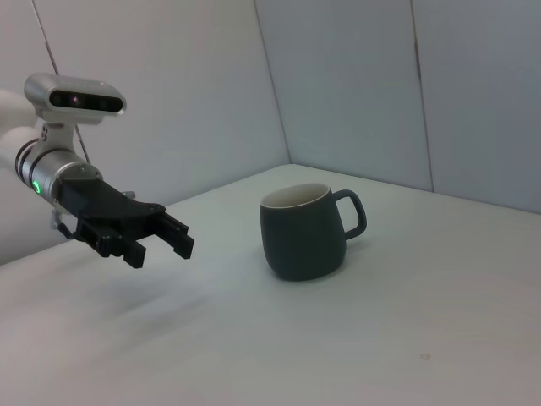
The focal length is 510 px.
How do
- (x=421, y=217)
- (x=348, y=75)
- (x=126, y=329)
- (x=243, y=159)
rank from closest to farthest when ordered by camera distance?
(x=126, y=329) → (x=421, y=217) → (x=348, y=75) → (x=243, y=159)

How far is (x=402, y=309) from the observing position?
18.38 inches

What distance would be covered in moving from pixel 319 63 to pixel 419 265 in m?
0.451

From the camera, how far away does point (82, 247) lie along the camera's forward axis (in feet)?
2.719

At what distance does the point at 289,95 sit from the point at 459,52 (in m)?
0.432

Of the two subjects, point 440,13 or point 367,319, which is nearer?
point 367,319

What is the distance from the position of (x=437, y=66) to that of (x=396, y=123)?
117 mm

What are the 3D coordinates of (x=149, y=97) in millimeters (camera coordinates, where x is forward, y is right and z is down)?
(930, -230, -193)

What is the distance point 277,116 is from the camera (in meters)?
1.057

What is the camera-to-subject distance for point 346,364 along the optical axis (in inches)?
16.14

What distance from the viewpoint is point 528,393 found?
343 mm

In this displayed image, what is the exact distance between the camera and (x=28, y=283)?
2.393 ft

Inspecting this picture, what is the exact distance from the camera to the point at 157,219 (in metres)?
0.525

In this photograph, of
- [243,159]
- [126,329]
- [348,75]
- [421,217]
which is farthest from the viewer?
[243,159]

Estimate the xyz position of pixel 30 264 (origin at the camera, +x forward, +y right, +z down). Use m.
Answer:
(0.805, -0.382, 0.094)

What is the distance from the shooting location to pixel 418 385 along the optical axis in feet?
1.221

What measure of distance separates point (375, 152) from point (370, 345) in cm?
44.1

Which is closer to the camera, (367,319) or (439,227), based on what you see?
(367,319)

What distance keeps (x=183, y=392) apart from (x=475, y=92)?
0.459 meters

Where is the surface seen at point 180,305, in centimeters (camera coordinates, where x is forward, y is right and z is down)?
(56.7, -10.6, 11.2)

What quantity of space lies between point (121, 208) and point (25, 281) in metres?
0.321

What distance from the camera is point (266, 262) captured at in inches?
24.52

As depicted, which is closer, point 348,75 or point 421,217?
point 421,217
